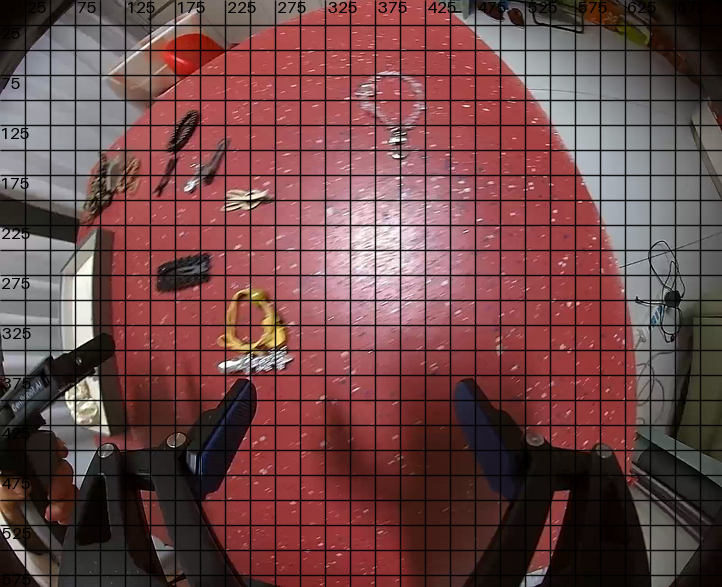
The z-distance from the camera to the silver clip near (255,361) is 20.2 centimetres.
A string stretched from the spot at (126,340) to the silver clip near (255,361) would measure 22.0 centimetres.
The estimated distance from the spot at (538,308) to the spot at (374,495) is 18.5 centimetres.
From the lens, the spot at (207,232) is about 23.3 centimetres away.
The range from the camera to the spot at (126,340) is 26.3 centimetres.
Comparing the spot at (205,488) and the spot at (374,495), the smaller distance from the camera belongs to the spot at (205,488).
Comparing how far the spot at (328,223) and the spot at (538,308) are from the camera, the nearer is the spot at (538,308).
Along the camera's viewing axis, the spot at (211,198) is 23.5 centimetres out.
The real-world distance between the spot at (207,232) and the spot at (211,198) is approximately 3.6 centimetres.
